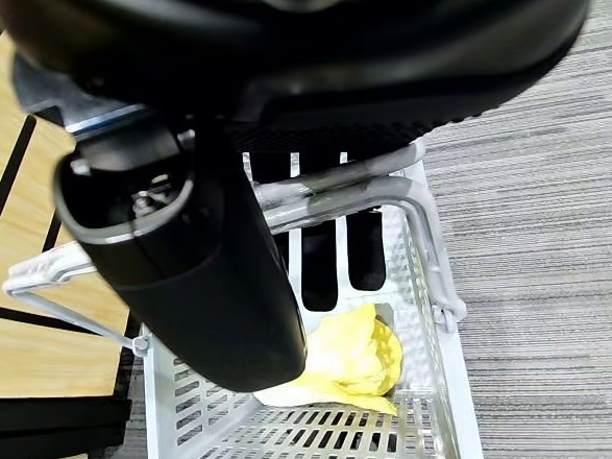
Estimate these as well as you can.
**what depth is the spot at 237,344 at
Use a full sentence.**
By my estimate, the spot at 237,344 is 2.9 in from the camera.

**Could you estimate how far the spot at 466,206 is from the camera? Use a full sentence.**
The spot at 466,206 appears at a camera distance of 26.3 in.

**please estimate depth for the spot at 315,387
Use a full sentence.**
The camera's distance to the spot at 315,387 comes out to 14.6 in.

**What's the depth to the spot at 557,382? Use a full sentence.**
The camera is separated from the spot at 557,382 by 19.8 in.

**How far from the camera would you say the spot at 596,376 is? Use a full sentence.**
The camera sees the spot at 596,376 at a depth of 19.5 in.

**Give me the depth of the spot at 439,111. Use a full sentence.**
In this image, the depth of the spot at 439,111 is roughly 2.2 in.

